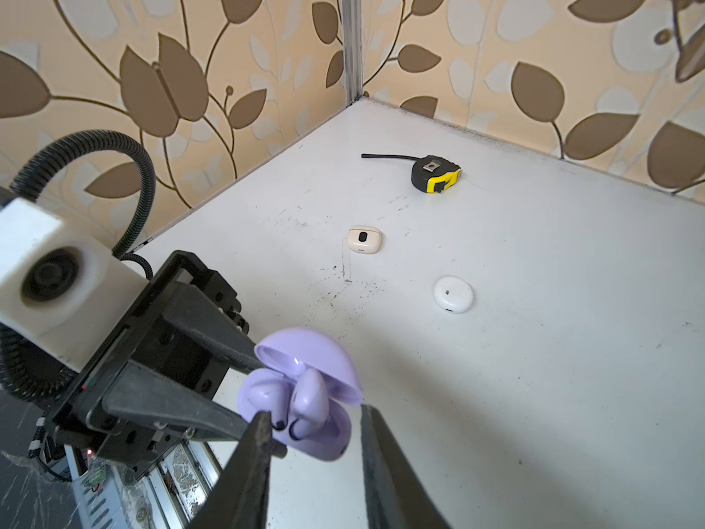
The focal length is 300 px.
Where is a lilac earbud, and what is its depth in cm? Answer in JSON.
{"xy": [309, 399], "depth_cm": 10.9}
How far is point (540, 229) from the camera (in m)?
0.460
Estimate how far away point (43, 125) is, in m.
0.434
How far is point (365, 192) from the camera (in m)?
0.567
